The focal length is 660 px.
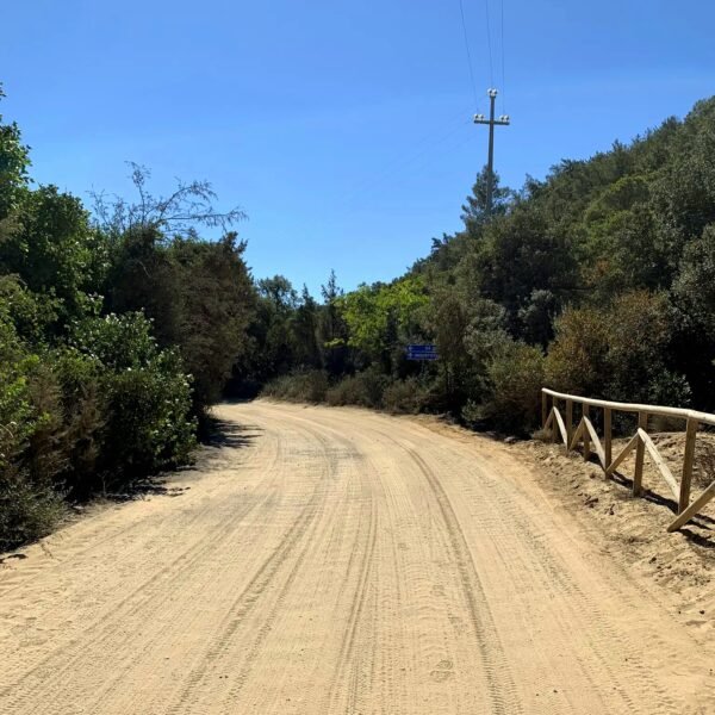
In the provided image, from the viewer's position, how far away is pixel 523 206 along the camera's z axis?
29.4 m

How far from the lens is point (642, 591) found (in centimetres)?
572

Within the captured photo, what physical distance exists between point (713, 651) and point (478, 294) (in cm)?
2322

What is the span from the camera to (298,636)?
486 centimetres

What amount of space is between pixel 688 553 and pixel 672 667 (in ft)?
7.60

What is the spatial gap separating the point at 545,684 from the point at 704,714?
0.88 metres

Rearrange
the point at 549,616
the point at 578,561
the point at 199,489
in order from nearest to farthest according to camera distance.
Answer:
the point at 549,616 → the point at 578,561 → the point at 199,489

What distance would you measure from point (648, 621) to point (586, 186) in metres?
57.0

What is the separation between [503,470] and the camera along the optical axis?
1301 cm

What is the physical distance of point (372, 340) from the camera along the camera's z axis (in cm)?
3588

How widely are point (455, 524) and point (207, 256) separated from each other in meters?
17.9

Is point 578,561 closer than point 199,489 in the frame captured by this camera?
Yes

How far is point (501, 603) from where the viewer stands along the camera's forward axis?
5.53m

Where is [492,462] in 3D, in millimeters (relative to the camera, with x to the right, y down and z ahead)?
(2891, 2254, 14078)

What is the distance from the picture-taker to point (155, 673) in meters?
4.28

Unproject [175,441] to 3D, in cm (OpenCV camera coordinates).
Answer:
(-390, 180, 1412)

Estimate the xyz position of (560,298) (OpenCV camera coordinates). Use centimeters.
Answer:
(773, -224, 2505)

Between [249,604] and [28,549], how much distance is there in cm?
334

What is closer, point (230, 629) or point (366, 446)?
point (230, 629)

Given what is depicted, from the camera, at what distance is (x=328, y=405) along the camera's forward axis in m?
36.1

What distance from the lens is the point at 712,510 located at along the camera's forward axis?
7336 millimetres

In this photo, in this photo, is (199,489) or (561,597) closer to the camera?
(561,597)

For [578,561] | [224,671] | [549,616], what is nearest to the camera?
[224,671]
